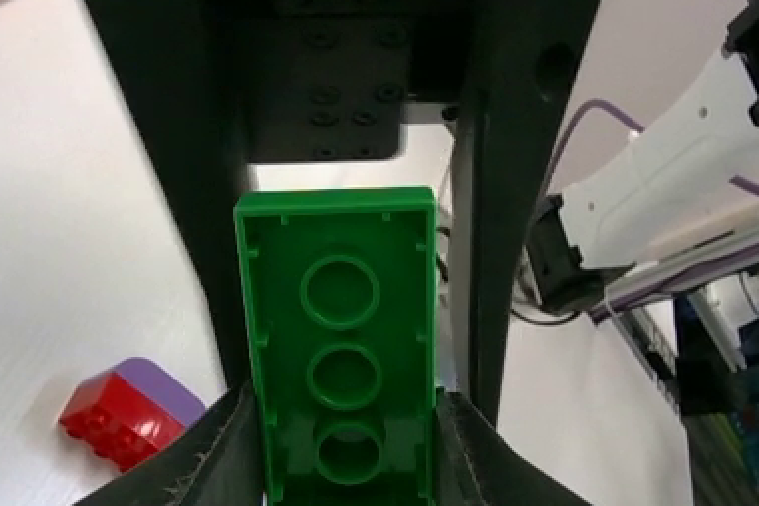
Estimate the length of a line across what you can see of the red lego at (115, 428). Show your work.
True size ≈ 3.6 cm
Edge pixels: (97, 453), (143, 393)
Apparent size = sqrt((143 - 97)^2 + (453 - 393)^2) = 76 px
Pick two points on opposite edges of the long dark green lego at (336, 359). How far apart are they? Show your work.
True size ≈ 3.1 cm
Edge pixels: (251, 363), (432, 356)
Apparent size = sqrt((432 - 251)^2 + (363 - 356)^2) = 181 px
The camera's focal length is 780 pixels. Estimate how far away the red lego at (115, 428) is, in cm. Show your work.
Depth = focal length * true size / apparent size = 780 * 3.6 / 76 = 36.9 cm
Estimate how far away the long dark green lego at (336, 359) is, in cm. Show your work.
Depth = focal length * true size / apparent size = 780 * 3.1 / 181 = 13.4 cm
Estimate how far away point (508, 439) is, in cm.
70.5
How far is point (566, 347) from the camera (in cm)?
90.4
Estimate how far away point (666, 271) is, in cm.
94.4
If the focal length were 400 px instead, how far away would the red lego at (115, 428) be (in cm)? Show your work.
Depth = focal length * true size / apparent size = 400 * 3.6 / 76 = 18.9 cm
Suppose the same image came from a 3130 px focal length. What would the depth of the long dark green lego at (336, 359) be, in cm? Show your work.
Depth = focal length * true size / apparent size = 3130 * 3.1 / 181 = 53.6 cm
